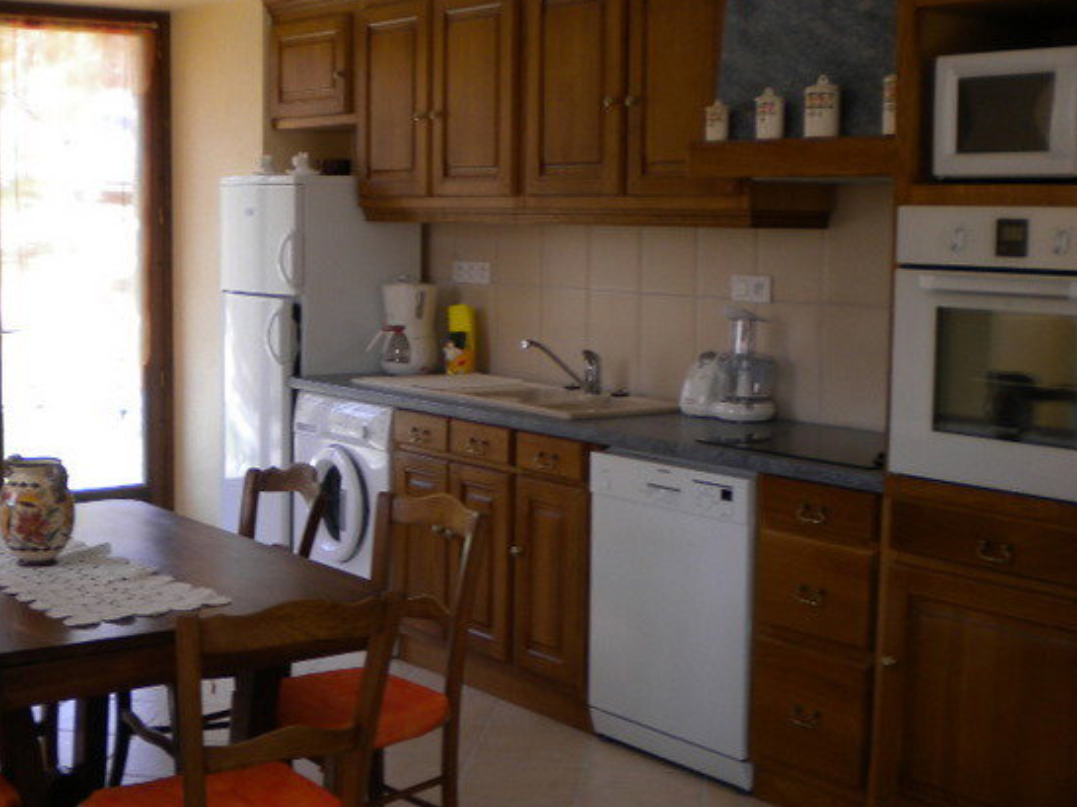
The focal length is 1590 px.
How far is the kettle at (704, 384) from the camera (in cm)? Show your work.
Edge pixels: (707, 351), (698, 417)
Actual span ≈ 19.2 cm
Apparent span = √((707 - 698)² + (417 - 351)²) = 67 px
Distance from the camera = focal length · actual span / apparent span = 1590 · 19.2 / 67 = 455.6 cm
